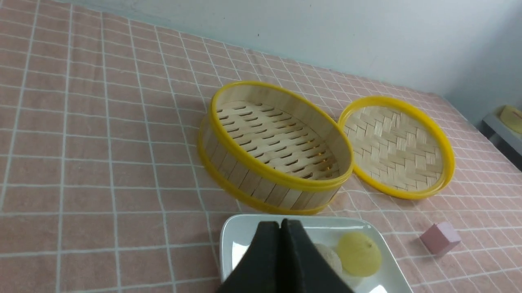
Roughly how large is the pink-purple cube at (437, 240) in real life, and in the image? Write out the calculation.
Physical size ≈ 5.0 cm
Opposite edges: (428, 248), (453, 228)
Size in pixels = √((453 − 428)² + (248 − 228)²) = 32 px
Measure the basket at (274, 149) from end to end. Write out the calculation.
Physical size ≈ 19.5 cm
Opposite edges: (207, 115), (340, 185)
Size in pixels = √((340 − 207)² + (185 − 115)²) = 150 px
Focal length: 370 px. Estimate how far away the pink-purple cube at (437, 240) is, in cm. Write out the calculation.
Distance from the camera = focal length × physical size / size in pixels = 370 × 5.0 / 32 = 57.8 cm
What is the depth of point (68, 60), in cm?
54.2
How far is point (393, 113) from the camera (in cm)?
73.3
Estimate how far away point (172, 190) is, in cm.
44.2
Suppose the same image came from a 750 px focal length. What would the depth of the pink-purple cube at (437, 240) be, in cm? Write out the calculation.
Distance from the camera = focal length × physical size / size in pixels = 750 × 5.0 / 32 = 117.2 cm
